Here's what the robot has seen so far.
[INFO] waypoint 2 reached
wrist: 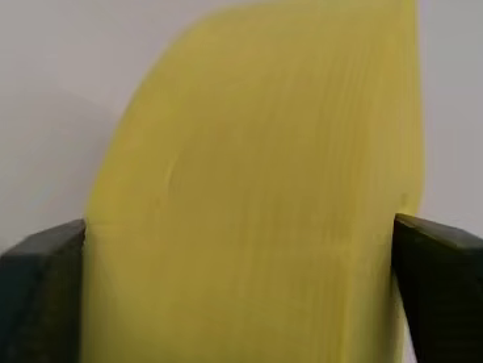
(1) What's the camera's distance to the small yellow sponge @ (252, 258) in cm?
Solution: 8 centimeters.
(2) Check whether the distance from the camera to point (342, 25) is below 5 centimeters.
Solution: No.
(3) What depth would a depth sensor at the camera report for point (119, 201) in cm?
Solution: 9 centimeters.
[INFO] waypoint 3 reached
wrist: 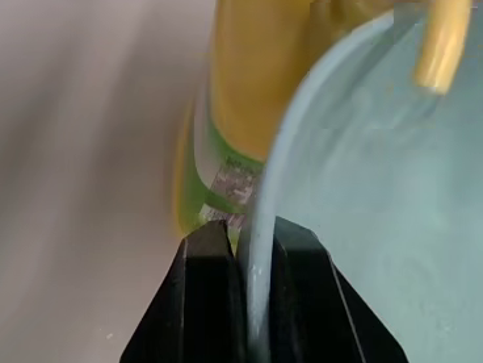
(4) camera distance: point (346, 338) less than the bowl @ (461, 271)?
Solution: Yes.
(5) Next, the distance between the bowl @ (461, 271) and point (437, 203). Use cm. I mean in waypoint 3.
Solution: 2 centimeters.
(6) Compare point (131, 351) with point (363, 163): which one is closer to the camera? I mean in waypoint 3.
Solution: Point (131, 351).
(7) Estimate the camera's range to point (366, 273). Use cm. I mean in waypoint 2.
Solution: 8 centimeters.
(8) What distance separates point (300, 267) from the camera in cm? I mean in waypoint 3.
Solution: 7 centimeters.
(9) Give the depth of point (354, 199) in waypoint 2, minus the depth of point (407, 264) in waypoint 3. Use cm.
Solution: -5 centimeters.
